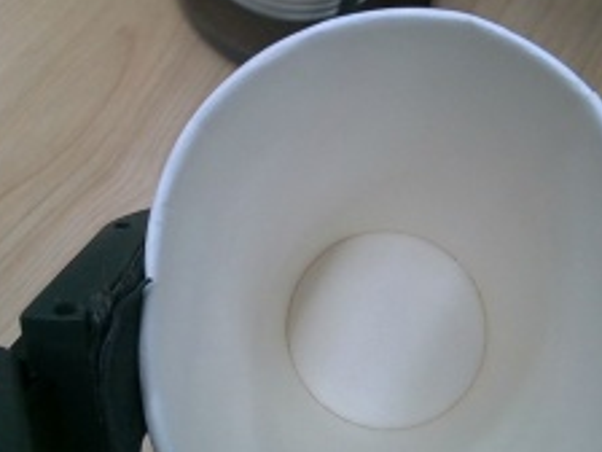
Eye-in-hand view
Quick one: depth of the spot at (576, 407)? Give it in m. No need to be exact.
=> About 0.09 m from the camera.
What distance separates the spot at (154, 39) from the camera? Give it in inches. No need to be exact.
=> Close to 9 in.
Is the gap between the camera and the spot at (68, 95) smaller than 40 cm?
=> Yes.
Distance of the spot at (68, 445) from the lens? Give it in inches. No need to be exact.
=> The depth is 3 in.
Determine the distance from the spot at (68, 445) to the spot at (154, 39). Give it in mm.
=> Somewhere around 188 mm.
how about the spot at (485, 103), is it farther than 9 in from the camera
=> No.
